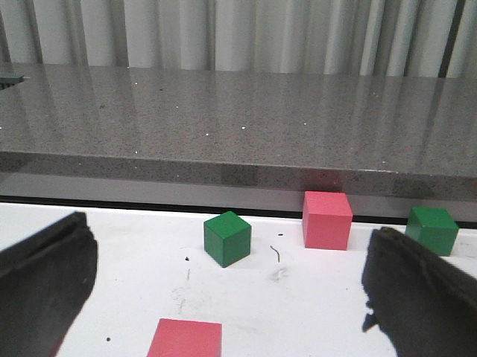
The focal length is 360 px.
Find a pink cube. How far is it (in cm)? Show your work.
Position in the image: (326, 210)
Edge pixels: (325, 249), (328, 193)
Size in the image = √((328 - 325)² + (249 - 193)²) = 56 px
True size ≈ 8.0 cm
Depth = focal length × true size / size in the image = 360 × 8.0 / 56 = 51.4 cm
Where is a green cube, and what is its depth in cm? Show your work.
Position in the image: (227, 233)
Edge pixels: (217, 216), (238, 259)
Size in the image = √((238 - 217)² + (259 - 216)²) = 48 px
True size ≈ 6.5 cm
Depth = focal length × true size / size in the image = 360 × 6.5 / 48 = 48.8 cm
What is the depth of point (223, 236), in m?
0.470
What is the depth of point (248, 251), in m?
0.507
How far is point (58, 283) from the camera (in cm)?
7.9
